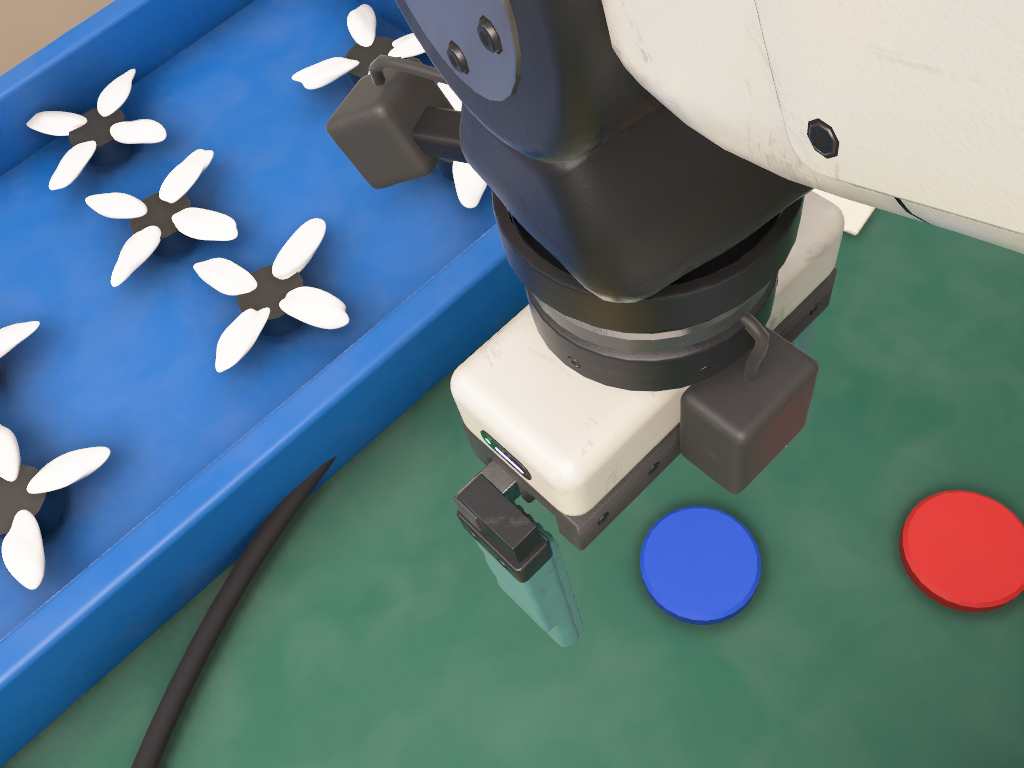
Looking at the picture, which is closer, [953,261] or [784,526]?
[784,526]

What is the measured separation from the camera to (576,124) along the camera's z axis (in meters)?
0.13

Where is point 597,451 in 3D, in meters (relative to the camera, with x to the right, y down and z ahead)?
(0.021, 0.016, 0.228)

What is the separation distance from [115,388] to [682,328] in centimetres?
46.8

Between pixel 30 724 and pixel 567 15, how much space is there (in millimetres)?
486

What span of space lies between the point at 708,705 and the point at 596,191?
1.133 feet

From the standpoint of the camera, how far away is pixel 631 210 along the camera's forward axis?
16.8cm

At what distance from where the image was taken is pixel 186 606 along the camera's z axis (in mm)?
508

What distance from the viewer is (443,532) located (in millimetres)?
508

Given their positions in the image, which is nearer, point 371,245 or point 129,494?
point 129,494

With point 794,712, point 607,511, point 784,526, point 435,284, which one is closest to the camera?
point 607,511

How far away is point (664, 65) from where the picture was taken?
11.1cm

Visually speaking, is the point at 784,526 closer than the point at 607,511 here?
No

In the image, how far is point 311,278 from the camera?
0.60 meters

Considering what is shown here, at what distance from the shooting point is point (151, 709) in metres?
0.48

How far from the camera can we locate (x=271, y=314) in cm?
56.0

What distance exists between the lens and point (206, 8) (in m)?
0.72

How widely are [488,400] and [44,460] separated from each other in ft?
1.39

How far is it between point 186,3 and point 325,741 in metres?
0.55

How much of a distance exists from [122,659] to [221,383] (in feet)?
0.55

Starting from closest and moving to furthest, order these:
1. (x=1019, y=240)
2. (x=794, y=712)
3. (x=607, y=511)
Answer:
(x=1019, y=240), (x=607, y=511), (x=794, y=712)

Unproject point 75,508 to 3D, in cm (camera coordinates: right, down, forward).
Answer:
(-25.2, 7.2, 54.0)

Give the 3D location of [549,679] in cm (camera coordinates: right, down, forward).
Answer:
(1.9, 14.6, 46.1)
